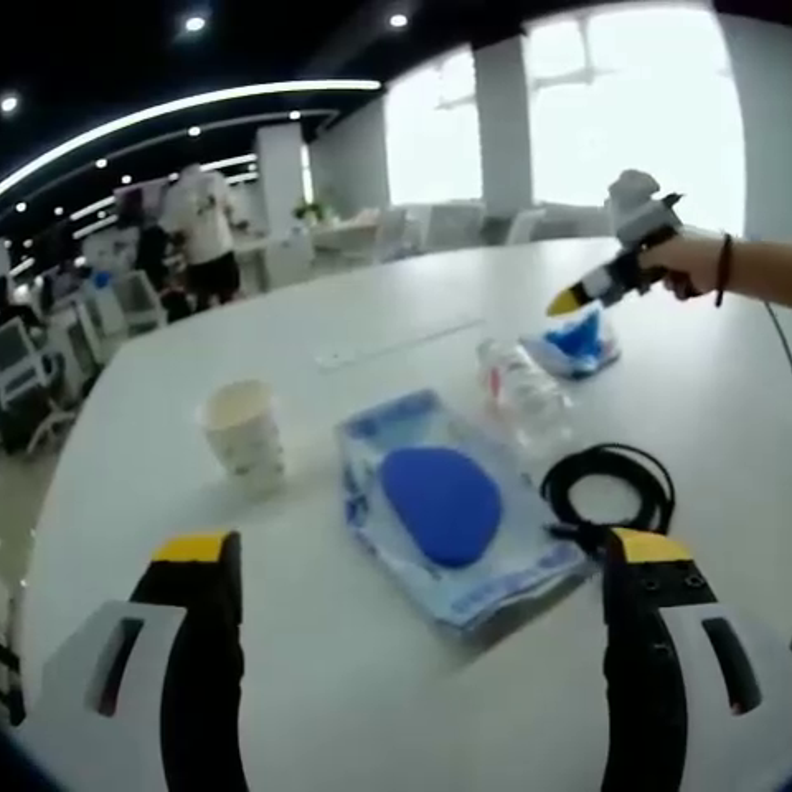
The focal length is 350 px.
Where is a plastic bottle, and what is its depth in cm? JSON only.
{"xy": [532, 405], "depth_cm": 30.1}
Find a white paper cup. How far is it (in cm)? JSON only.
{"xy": [238, 424], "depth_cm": 22.5}
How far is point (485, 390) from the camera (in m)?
0.365
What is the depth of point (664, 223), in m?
0.251
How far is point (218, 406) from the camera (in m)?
0.259
